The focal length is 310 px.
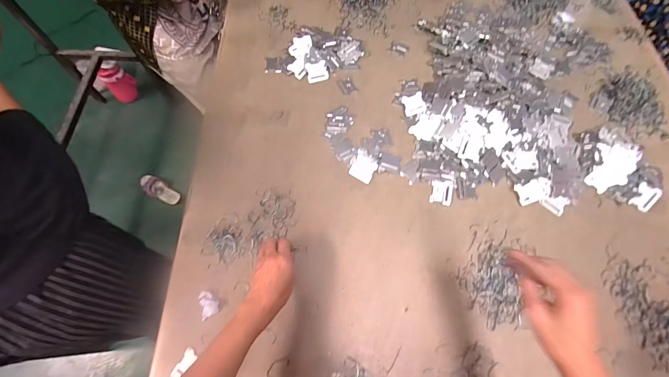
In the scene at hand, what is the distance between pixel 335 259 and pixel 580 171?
1.936 ft

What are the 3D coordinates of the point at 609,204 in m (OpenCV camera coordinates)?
(0.597, 0.035, 0.673)

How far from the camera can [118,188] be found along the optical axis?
147.2 centimetres

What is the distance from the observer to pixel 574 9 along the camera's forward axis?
0.962m

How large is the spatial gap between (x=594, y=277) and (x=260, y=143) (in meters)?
0.729

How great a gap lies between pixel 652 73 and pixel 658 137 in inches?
8.90

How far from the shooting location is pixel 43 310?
439 millimetres

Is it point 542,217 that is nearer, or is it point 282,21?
point 542,217

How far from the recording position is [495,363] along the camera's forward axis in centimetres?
53.8

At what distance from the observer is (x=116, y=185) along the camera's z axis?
149.8 centimetres

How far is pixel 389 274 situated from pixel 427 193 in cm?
19.4

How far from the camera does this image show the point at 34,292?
0.424 metres

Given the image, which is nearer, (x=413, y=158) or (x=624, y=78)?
(x=413, y=158)

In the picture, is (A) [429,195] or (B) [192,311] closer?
(B) [192,311]

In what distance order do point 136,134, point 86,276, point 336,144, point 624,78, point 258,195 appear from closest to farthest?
1. point 86,276
2. point 258,195
3. point 336,144
4. point 624,78
5. point 136,134

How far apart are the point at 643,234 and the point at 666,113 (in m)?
0.379

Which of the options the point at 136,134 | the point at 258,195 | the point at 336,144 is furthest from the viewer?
the point at 136,134

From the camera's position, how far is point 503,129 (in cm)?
70.6

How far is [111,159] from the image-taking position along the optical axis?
164.0 cm

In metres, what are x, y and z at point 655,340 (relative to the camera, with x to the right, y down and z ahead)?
(0.580, 0.275, 0.562)

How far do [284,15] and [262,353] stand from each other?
0.849 m

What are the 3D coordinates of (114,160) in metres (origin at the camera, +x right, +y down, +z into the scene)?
(-1.164, -0.150, 1.642)

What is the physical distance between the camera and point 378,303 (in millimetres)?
569
